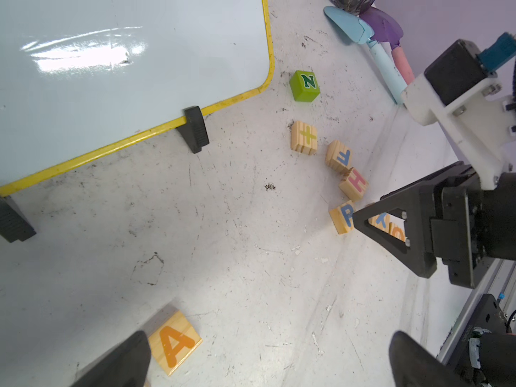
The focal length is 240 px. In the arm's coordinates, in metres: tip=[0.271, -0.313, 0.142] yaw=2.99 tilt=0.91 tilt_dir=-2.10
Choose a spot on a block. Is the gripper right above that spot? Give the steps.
Block: pixel (175, 343)
Going straight down, the gripper lands at: (208, 324)
Offset right in the image ≈ -0.026 m
Offset up in the image ≈ -0.011 m
Image right, in the arm's axes = (cos(yaw), sin(yaw)) = (cos(2.99), sin(2.99)) = (-0.989, 0.151)
Image up, in the arm's axes = (-sin(yaw), cos(yaw)) = (-0.151, -0.989)
Move = offset right × image right + offset up × image up = -0.026 × (-0.989, 0.151) + (-0.011) × (-0.151, -0.989) = (0.027, 0.007) m
Goal = tip + move = (0.271, -0.313) + (0.027, 0.007) = (0.298, -0.306) m
Length of the move = √(0.027² + 0.007²) = 0.028 m
Lined up (within 0.02 m)? 0.028 ≥ 0.02, so no
